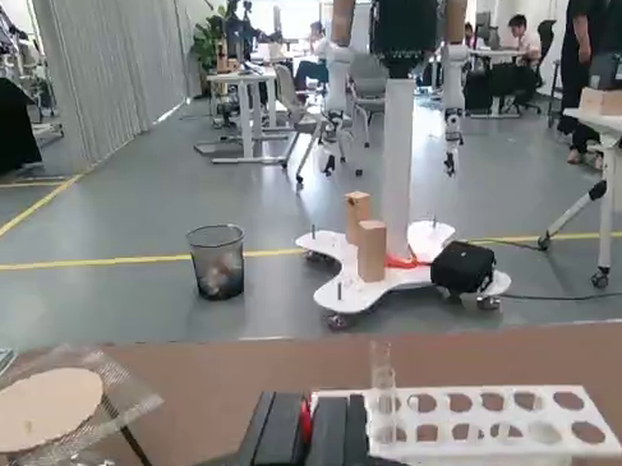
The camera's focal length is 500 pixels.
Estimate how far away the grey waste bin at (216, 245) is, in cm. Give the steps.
Actual span ≈ 34.0 cm
Edges: (215, 226), (215, 299)
Span in pixels = 299 - 226 = 73 px
Depth = focal length · actual span / span in pixels = 500 · 34.0 / 73 = 232.9 cm
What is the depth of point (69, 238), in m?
2.901
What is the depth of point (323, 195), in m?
3.557
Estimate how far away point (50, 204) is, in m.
3.465
